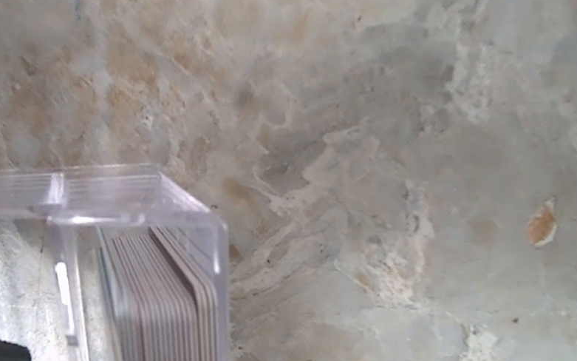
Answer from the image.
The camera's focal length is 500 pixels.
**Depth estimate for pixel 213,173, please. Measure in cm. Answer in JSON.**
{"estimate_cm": 14.7}

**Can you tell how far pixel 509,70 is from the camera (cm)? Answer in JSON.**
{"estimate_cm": 14.9}

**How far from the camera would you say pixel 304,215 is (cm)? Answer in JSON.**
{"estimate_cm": 15.0}

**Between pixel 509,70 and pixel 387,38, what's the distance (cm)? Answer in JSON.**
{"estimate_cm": 3.3}

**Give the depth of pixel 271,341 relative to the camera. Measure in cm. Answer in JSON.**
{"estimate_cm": 15.4}

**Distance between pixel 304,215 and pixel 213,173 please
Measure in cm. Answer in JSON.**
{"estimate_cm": 2.9}

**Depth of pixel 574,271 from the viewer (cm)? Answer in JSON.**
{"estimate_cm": 15.7}

